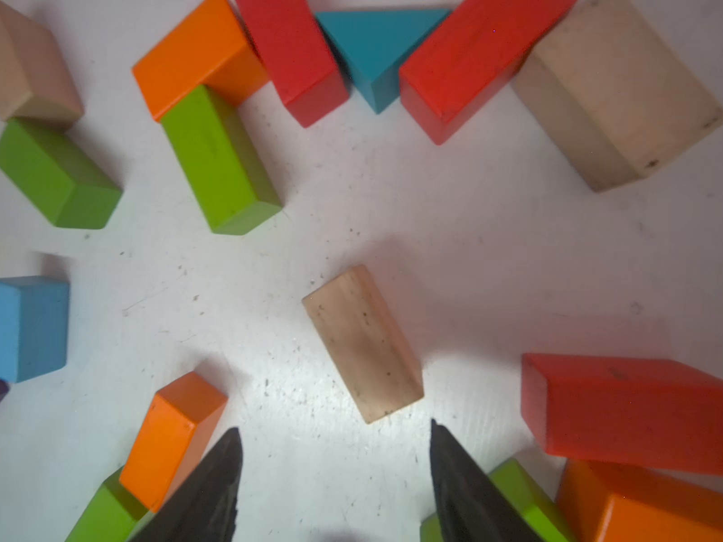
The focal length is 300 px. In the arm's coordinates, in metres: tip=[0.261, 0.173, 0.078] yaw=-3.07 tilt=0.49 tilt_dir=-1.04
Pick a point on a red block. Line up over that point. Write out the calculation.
Red block: pixel (647, 413)
Spot straight below the gripper: (364, 389)
Gap right in the picture ≈ 0.104 m
Gap up in the picture ≈ 0.004 m
Picture right, in the arm's axes = (cos(yaw), sin(yaw)) = (cos(-3.07), sin(-3.07)) = (-0.997, -0.072)
Picture up, in the arm's axes = (-sin(yaw), cos(yaw)) = (0.072, -0.997)
Move = gap right × picture right + gap up × picture up = 0.104 × (-0.997, -0.072) + 0.004 × (0.072, -0.997) = (-0.103, -0.011) m
Target = tip + move = (0.261, 0.173) + (-0.103, -0.011) = (0.158, 0.162) m
Distance to move = √((-0.103)² + (-0.011)²) = 0.104 m
Lined up before the move (within 0.02 m)? 0.104 ≥ 0.02, so no
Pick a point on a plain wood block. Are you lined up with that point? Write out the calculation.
Plain wood block: pixel (373, 356)
Spot straight below the gripper: (364, 389)
Gap right in the picture ≈ 0.004 m
Gap up in the picture ≈ 0.014 m
Picture right, in the arm's axes = (cos(yaw), sin(yaw)) = (cos(-3.07), sin(-3.07)) = (-0.997, -0.072)
Picture up, in the arm's axes = (-sin(yaw), cos(yaw)) = (0.072, -0.997)
Move = gap right × picture right + gap up × picture up = 0.004 × (-0.997, -0.072) + 0.014 × (0.072, -0.997) = (-0.003, -0.014) m
Target = tip + move = (0.261, 0.173) + (-0.003, -0.014) = (0.258, 0.159) m
Distance to move = √((-0.003)² + (-0.014)²) = 0.014 m
Lined up (within 0.02 m)? 0.014 < 0.02, so yes
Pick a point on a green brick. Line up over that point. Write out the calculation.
Green brick: pixel (225, 172)
Spot straight below the gripper: (364, 389)
Gap right in the picture ≈ -0.067 m
Gap up in the picture ≈ 0.092 m
Picture right, in the arm's axes = (cos(yaw), sin(yaw)) = (cos(-3.07), sin(-3.07)) = (-0.997, -0.072)
Picture up, in the arm's axes = (-sin(yaw), cos(yaw)) = (0.072, -0.997)
Move = gap right × picture right + gap up × picture up = -0.067 × (-0.997, -0.072) + 0.092 × (0.072, -0.997) = (0.073, -0.087) m
Target = tip + move = (0.261, 0.173) + (0.073, -0.087) = (0.334, 0.086) m
Distance to move = √(0.073² + (-0.087)²) = 0.114 m
Lined up before the move (within 0.02 m)? 0.114 ≥ 0.02, so no
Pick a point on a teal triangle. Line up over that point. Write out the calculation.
Teal triangle: pixel (375, 38)
Spot straight below the gripper: (364, 389)
Gap right in the picture ≈ 0.004 m
Gap up in the picture ≈ 0.139 m
Picture right, in the arm's axes = (cos(yaw), sin(yaw)) = (cos(-3.07), sin(-3.07)) = (-0.997, -0.072)
Picture up, in the arm's axes = (-sin(yaw), cos(yaw)) = (0.072, -0.997)
Move = gap right × picture right + gap up × picture up = 0.004 × (-0.997, -0.072) + 0.139 × (0.072, -0.997) = (0.006, -0.139) m
Target = tip + move = (0.261, 0.173) + (0.006, -0.139) = (0.267, 0.034) m
Distance to move = √(0.006² + (-0.139)²) = 0.139 m
Lined up before the move (within 0.02 m)? 0.139 ≥ 0.02, so no
